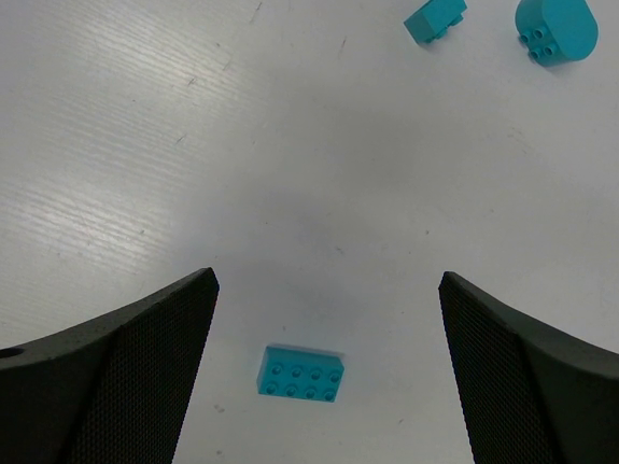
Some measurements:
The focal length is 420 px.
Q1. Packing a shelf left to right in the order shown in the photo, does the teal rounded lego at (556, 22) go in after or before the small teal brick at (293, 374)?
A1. after

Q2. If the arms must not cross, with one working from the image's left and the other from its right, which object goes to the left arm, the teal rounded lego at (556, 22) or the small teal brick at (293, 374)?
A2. the small teal brick

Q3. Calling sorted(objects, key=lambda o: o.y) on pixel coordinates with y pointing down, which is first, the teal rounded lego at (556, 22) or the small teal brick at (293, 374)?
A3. the teal rounded lego

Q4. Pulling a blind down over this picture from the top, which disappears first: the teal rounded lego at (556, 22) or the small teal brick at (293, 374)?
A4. the teal rounded lego

